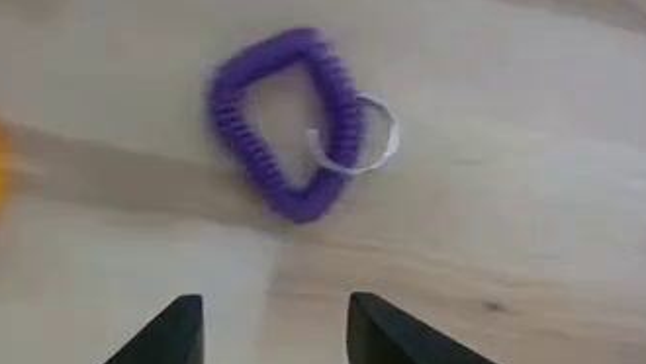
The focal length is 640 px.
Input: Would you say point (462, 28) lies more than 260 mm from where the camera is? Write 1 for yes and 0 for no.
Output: 0
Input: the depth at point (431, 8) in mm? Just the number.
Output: 188
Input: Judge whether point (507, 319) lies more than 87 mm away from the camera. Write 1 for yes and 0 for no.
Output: 1
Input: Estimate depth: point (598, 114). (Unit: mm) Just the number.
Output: 195
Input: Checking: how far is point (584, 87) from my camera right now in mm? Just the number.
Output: 194
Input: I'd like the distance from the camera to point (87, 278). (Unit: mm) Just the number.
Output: 194
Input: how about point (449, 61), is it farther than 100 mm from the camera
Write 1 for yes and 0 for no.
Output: 1
